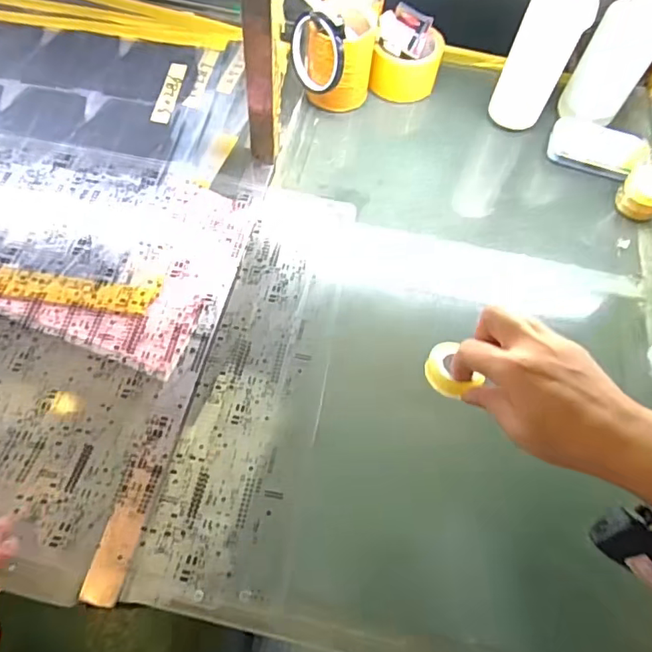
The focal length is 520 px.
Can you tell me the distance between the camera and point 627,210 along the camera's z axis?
63.2 centimetres

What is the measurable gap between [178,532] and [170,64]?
0.582 m

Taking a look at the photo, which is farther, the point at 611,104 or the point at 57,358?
the point at 611,104

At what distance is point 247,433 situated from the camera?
18.93 inches

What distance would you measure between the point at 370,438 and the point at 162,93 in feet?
1.632

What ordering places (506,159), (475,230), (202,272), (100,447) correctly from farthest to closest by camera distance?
1. (506,159)
2. (475,230)
3. (202,272)
4. (100,447)

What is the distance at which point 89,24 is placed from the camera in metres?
0.703

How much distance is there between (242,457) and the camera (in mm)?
471

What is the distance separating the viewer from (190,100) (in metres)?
0.657

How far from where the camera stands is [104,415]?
1.558ft

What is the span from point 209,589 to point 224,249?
12.88 inches

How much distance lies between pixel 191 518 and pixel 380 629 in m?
0.198

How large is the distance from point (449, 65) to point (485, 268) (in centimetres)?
29.6

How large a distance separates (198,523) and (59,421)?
15.9 centimetres

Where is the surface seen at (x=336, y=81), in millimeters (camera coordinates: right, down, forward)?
(12, -291, 620)

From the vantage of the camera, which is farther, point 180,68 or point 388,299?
point 180,68

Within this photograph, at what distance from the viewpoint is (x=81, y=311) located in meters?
0.514

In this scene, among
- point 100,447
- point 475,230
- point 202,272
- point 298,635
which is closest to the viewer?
point 298,635

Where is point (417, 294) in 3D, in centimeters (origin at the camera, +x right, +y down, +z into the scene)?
(9.8, -3.4, 56.5)

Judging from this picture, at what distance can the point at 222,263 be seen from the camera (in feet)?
1.825

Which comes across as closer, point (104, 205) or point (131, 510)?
point (131, 510)

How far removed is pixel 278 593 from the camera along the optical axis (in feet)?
1.363

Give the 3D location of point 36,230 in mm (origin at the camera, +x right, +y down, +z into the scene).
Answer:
(-310, -103, 551)
